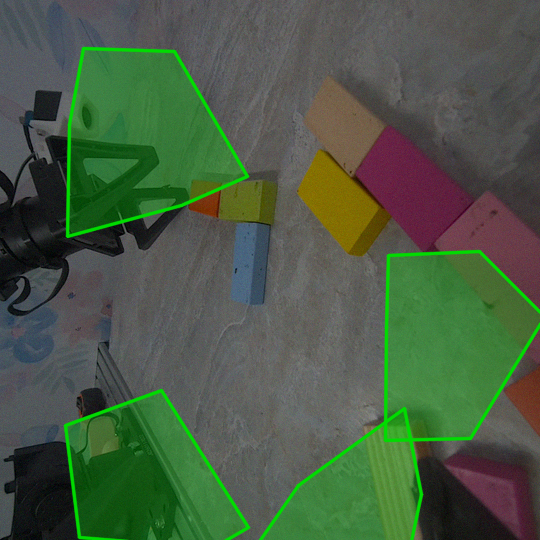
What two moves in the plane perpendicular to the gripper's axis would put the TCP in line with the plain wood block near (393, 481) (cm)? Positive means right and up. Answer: [5.3, -6.7]
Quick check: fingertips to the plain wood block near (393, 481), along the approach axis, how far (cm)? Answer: 4.5
